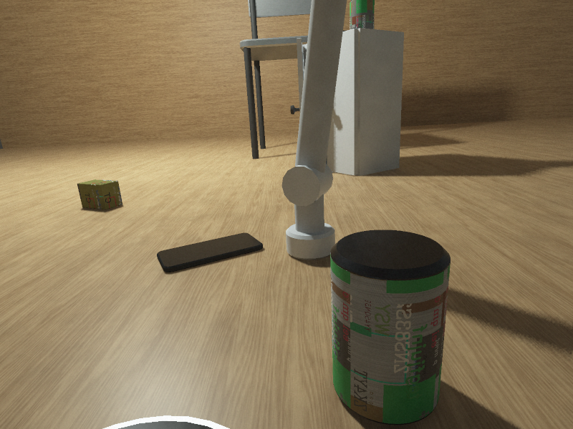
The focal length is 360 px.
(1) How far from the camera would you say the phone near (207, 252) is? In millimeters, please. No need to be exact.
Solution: 508 millimetres
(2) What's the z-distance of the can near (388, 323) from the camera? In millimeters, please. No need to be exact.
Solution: 204 millimetres
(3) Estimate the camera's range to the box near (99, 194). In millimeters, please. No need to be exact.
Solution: 800 millimetres
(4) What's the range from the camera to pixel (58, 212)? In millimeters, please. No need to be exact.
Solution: 806 millimetres
